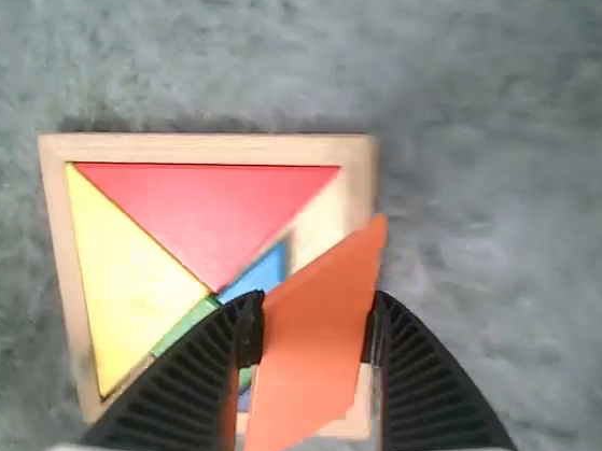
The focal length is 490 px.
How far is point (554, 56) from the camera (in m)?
0.164
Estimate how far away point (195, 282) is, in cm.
18.8
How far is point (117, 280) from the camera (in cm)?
19.3
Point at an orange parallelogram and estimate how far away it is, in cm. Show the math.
Pixel: (315, 342)
Endpoints: (263, 335), (362, 352)
Size in pixels = √((362 - 263)² + (352 - 335)²) = 100 px
Real size ≈ 2.6 cm
Depth = focal length × real size / size in pixels = 490 × 2.6 / 100 = 12.7 cm
